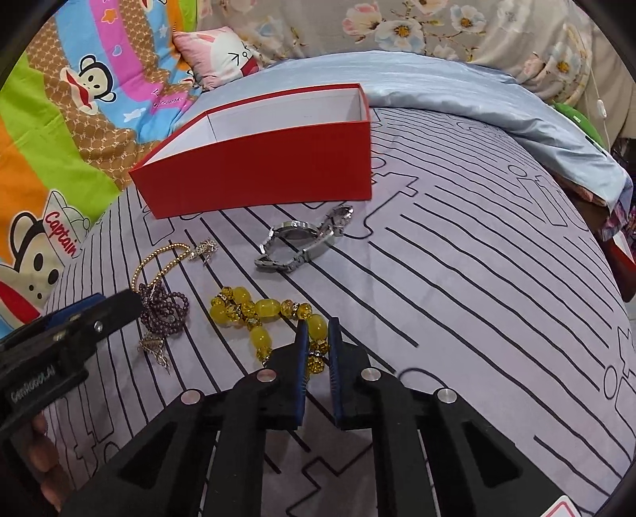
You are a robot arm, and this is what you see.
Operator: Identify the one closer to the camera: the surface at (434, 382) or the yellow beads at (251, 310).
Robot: surface at (434, 382)
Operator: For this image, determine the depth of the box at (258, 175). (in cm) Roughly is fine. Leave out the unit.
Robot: 18
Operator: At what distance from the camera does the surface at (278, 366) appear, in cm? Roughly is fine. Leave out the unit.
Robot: 8
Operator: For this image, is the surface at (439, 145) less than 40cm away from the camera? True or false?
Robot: true
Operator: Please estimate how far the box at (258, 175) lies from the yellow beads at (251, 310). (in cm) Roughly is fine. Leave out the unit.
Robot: 11
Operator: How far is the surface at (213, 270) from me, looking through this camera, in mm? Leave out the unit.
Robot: 169
